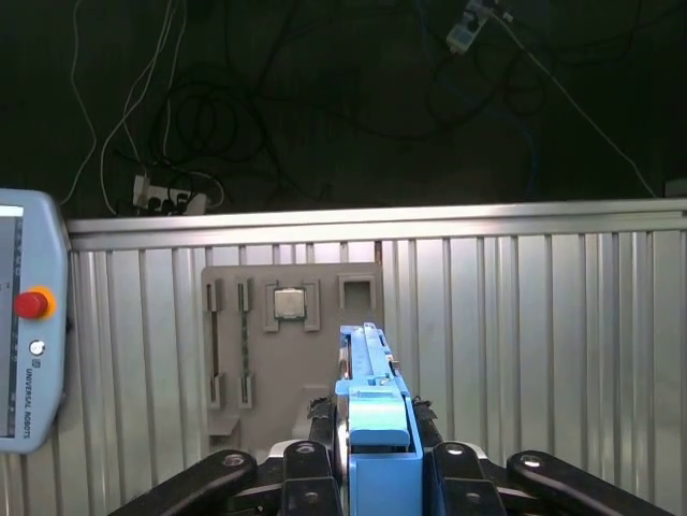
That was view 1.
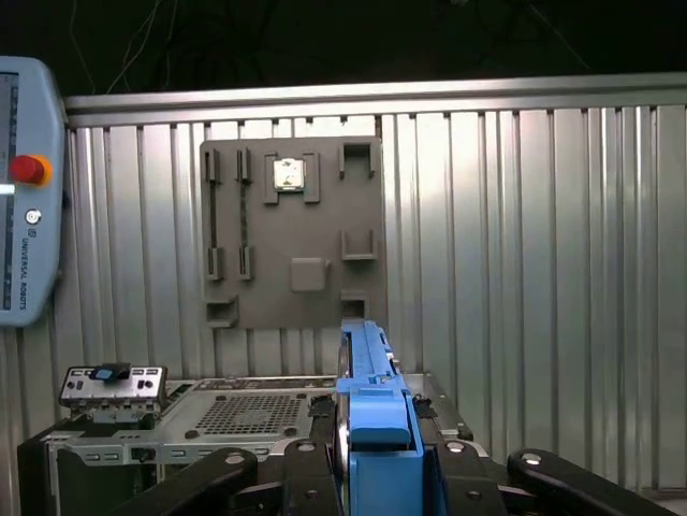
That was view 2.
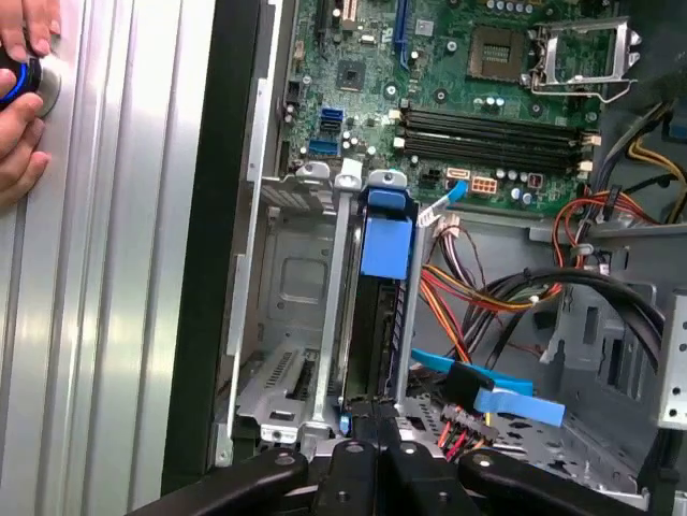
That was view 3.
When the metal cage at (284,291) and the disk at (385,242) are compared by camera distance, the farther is the metal cage.
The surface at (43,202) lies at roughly 0.35 metres from the camera.
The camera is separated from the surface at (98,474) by 0.36 metres.
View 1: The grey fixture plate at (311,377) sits 0.49 metres from the camera.
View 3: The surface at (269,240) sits 0.35 metres from the camera.
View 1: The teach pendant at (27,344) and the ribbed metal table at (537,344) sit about 0.58 metres from each other.
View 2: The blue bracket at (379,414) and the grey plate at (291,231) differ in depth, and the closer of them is the blue bracket.
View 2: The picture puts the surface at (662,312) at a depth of 0.49 metres.
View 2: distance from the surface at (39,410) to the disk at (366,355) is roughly 0.51 metres
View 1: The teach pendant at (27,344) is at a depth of 0.47 metres.
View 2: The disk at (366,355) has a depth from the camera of 0.19 metres.
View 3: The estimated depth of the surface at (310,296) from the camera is 0.35 metres.
